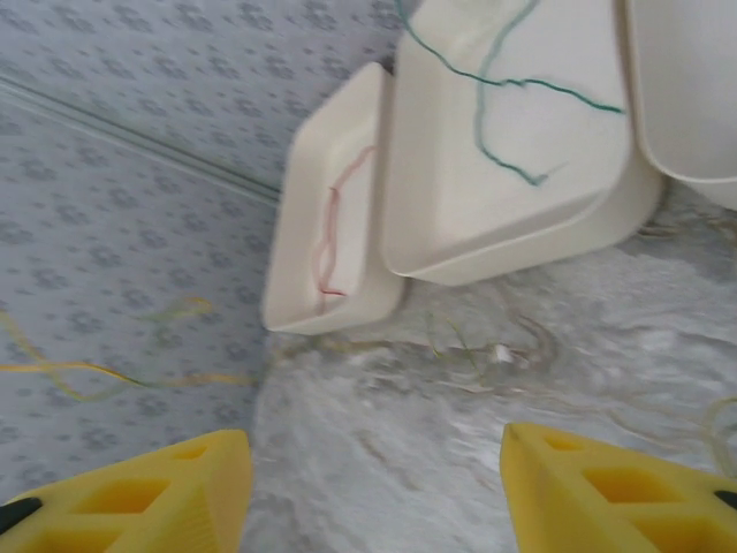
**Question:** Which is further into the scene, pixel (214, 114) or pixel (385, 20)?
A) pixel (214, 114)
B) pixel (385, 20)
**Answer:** A

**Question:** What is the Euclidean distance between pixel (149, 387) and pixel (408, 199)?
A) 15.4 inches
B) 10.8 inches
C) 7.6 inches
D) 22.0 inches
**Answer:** D

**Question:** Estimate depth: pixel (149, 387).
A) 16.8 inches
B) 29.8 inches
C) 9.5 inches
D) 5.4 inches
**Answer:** B

